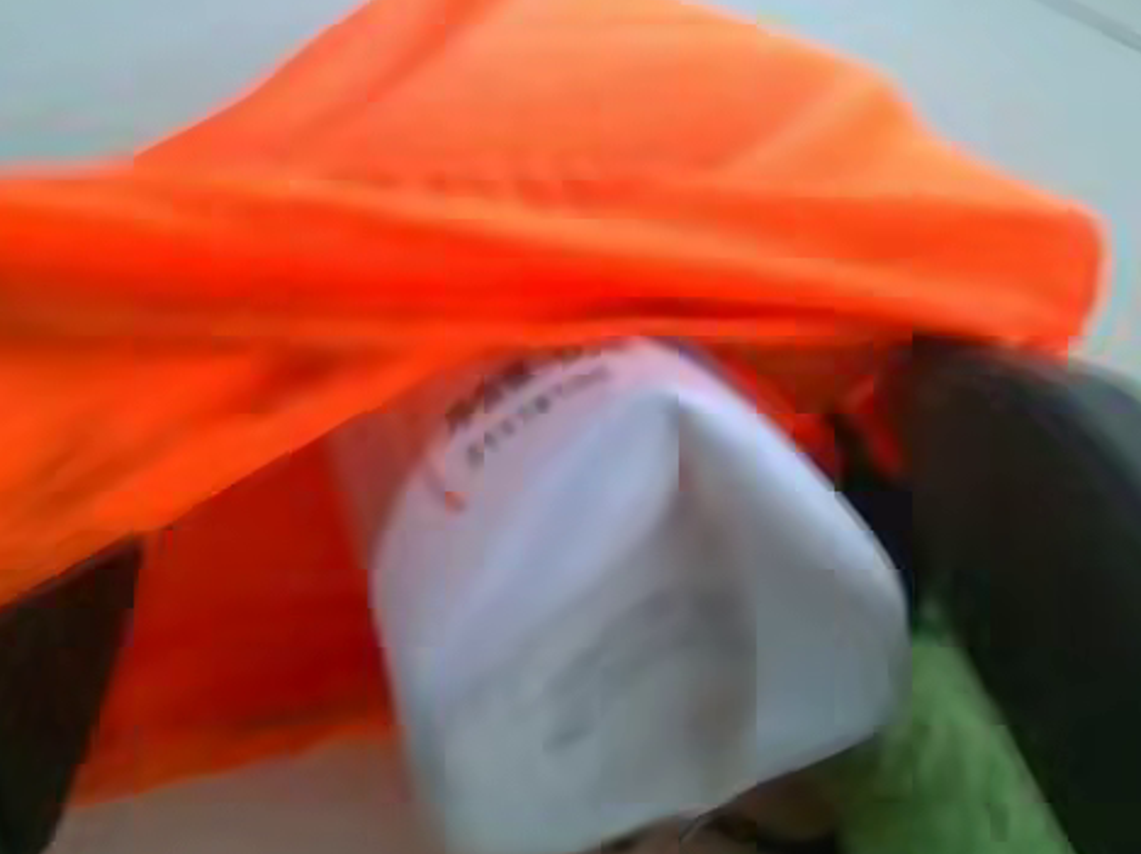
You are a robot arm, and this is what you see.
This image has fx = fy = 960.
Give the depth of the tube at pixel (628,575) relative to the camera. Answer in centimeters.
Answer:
I'd estimate 7.3 centimeters.
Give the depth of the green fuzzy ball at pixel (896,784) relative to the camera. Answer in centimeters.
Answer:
I'd estimate 8.4 centimeters.
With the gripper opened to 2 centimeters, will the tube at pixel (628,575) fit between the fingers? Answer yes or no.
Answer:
no
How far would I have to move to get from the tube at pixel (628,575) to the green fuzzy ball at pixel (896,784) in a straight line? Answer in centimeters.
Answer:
Somewhere around 3.6 centimeters.
